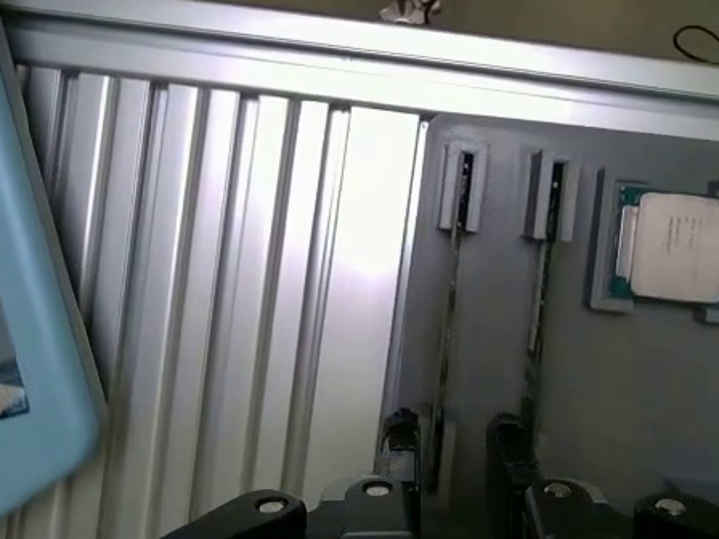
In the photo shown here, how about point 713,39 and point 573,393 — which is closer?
point 573,393

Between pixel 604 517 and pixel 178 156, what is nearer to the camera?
pixel 604 517

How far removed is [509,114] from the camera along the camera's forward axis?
26.3 centimetres

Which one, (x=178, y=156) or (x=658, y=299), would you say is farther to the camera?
(x=178, y=156)

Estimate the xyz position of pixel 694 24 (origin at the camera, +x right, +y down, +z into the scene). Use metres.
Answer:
(0.587, -0.430, 1.053)

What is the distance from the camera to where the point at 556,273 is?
258 millimetres

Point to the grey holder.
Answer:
(604,278)

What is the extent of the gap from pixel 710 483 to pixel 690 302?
0.261 ft

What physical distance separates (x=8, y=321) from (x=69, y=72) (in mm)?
111

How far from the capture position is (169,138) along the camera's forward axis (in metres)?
0.274

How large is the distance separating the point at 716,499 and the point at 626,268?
10.7 cm

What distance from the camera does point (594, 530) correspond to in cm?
9.3

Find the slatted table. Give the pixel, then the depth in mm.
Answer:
(239,307), 276 mm

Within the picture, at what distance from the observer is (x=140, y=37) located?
0.911 ft

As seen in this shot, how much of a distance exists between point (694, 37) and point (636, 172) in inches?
39.40

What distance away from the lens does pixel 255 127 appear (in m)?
0.273

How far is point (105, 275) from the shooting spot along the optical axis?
27.8 cm

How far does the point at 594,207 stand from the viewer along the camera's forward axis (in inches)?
9.96

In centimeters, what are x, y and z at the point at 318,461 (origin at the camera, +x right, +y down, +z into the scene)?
(-1.7, 8.2, 27.6)
